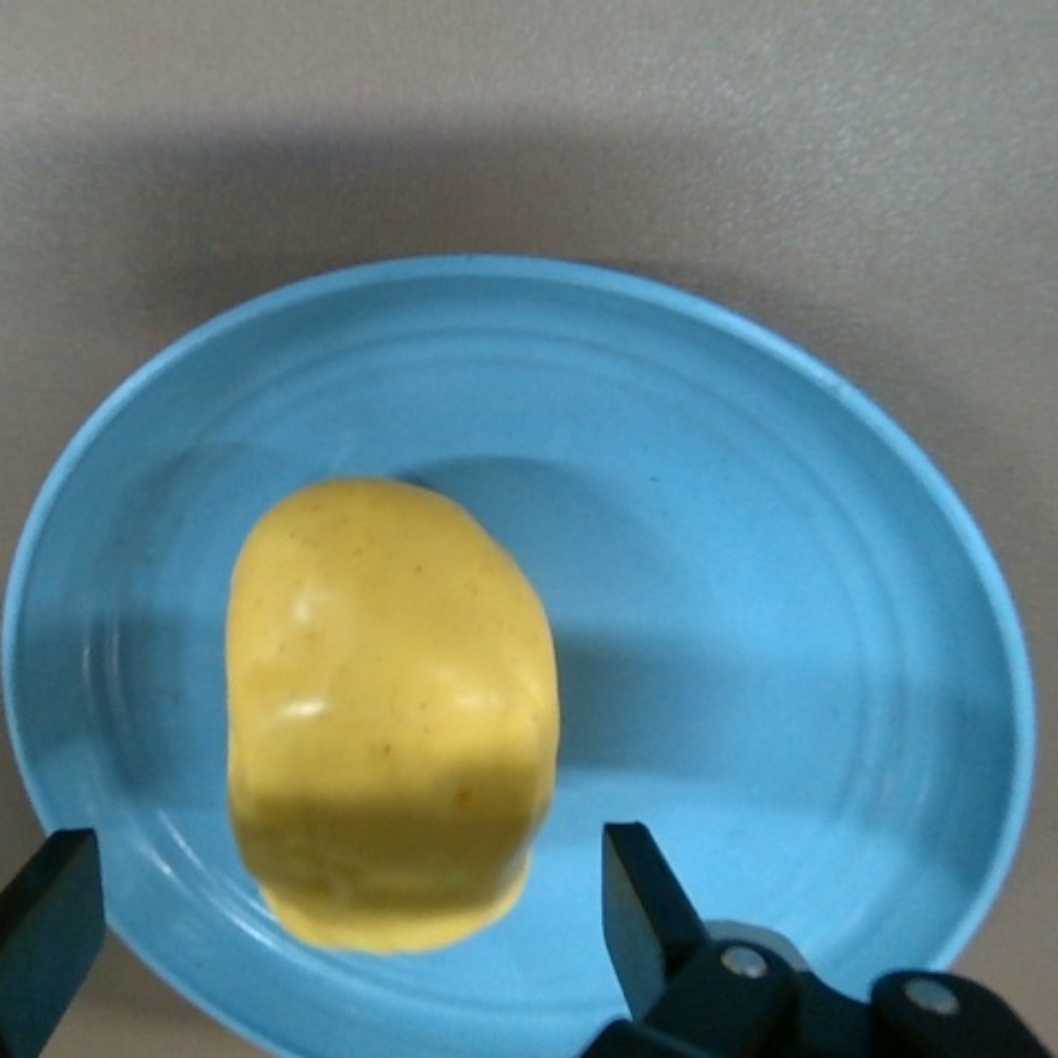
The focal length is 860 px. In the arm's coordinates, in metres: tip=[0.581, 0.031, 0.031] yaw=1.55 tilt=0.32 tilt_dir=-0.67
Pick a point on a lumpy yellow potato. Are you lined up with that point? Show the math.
Lumpy yellow potato: pixel (391, 651)
Where the gripper would land: (352, 842)
Error right in the picture ~ 0.009 m
Error up in the picture ~ 0.045 m
Picture right, in the arm's axes = (cos(yaw), sin(yaw)) = (cos(1.55), sin(1.55)) = (0.021, 1.000)
Picture up, in the arm's axes = (-sin(yaw), cos(yaw)) = (-1.000, 0.021)
Move = error right * picture right + error up * picture up = 0.009 * (0.021, 1.000) + 0.045 * (-1.000, 0.021) = (-0.045, 0.010) m
Goal = tip + move = (0.581, 0.031) + (-0.045, 0.010) = (0.536, 0.041) m
Distance to move = sqrt((-0.045)**2 + 0.010**2) = 0.046 m
Lined up (within 0.02 m)? 0.046 >= 0.02, so no
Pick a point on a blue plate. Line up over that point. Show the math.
Blue plate: pixel (792, 644)
Where the gripper would land: (352, 842)
Error right in the picture ~ 0.081 m
Error up in the picture ~ 0.035 m
Picture right, in the arm's axes = (cos(yaw), sin(yaw)) = (cos(1.55), sin(1.55)) = (0.021, 1.000)
Picture up, in the arm's axes = (-sin(yaw), cos(yaw)) = (-1.000, 0.021)
Move = error right * picture right + error up * picture up = 0.081 * (0.021, 1.000) + 0.035 * (-1.000, 0.021) = (-0.033, 0.082) m
Goal = tip + move = (0.581, 0.031) + (-0.033, 0.082) = (0.548, 0.113) m
Distance to move = sqrt((-0.033)**2 + 0.082**2) = 0.088 m
Already lined up (within 0.02 m)? 0.088 >= 0.02, so no
